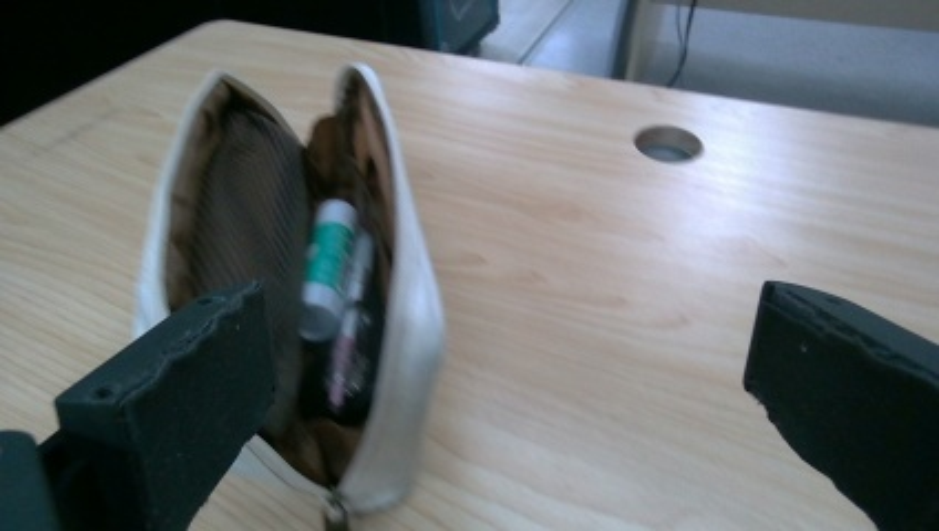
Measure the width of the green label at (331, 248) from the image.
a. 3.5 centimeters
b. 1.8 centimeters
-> b.
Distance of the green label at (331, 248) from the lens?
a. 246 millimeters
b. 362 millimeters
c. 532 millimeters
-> a.
